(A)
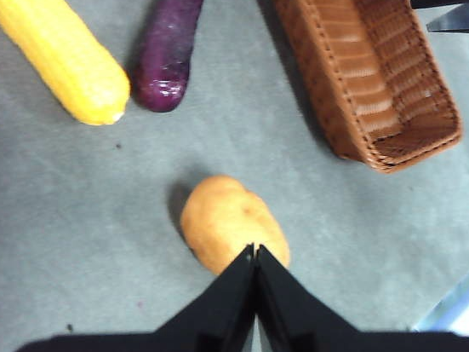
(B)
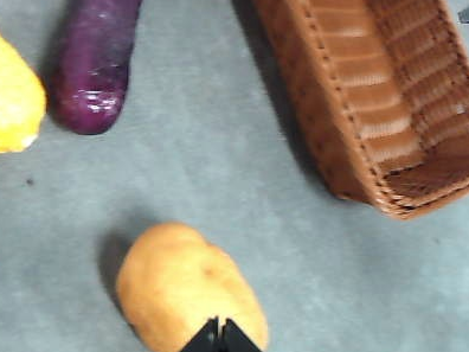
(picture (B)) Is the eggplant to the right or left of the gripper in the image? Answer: left
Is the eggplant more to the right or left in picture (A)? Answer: left
